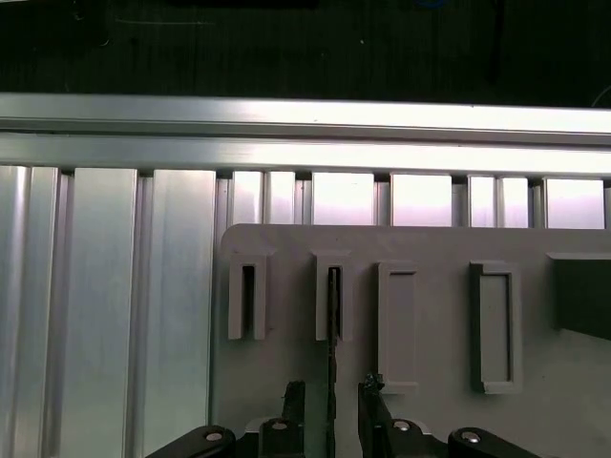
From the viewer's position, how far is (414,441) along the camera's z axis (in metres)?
0.105

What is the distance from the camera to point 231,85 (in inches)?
39.58

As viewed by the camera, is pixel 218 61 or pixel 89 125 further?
pixel 218 61

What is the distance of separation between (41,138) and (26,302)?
0.081m

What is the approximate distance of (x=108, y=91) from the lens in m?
1.008

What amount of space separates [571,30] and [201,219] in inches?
51.84

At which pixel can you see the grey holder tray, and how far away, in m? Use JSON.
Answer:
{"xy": [431, 242], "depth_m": 0.181}

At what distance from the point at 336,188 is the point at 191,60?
98.2 cm

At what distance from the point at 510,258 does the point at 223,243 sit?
138mm

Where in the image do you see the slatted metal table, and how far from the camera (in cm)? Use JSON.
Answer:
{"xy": [104, 314], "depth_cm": 18.2}

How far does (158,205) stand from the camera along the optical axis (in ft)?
0.612

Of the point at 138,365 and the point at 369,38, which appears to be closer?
the point at 138,365

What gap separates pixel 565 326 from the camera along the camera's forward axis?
175 mm

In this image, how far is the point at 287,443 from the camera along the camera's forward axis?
0.108 metres

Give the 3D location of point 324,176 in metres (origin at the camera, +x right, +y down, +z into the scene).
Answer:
(0.010, -0.029, 0.189)

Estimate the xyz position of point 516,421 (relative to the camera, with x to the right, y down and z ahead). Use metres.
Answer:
(0.101, 0.089, 0.178)

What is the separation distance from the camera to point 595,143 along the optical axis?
0.637 ft

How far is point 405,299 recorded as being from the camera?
0.172m
